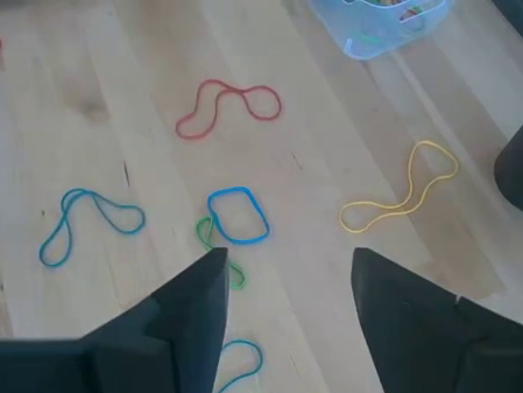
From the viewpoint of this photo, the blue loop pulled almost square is 37.6 cm away.
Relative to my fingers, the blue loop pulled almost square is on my left.
